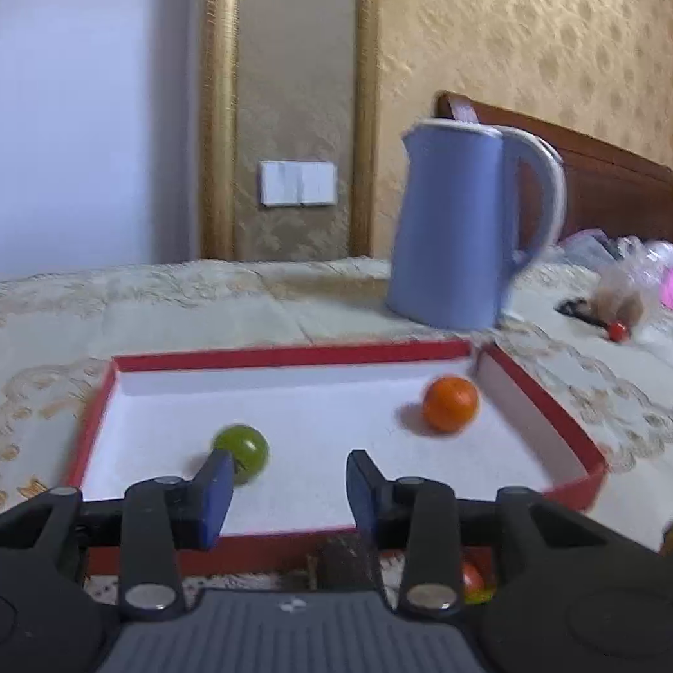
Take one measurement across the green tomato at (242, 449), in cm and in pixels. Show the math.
Actual span ≈ 3.2 cm
Opposite edges: (228, 426), (257, 473)
Apparent span = √((257 − 228)² + (473 − 426)²) = 55 px
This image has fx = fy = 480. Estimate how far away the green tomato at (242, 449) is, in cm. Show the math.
Depth = focal length × actual span ÷ apparent span = 480 × 3.2 ÷ 55 = 27.9 cm
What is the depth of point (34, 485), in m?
0.259
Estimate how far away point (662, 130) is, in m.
1.717
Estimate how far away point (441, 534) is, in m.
0.079
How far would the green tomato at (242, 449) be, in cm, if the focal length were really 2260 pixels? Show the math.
Depth = focal length × actual span ÷ apparent span = 2260 × 3.2 ÷ 55 = 131.5 cm
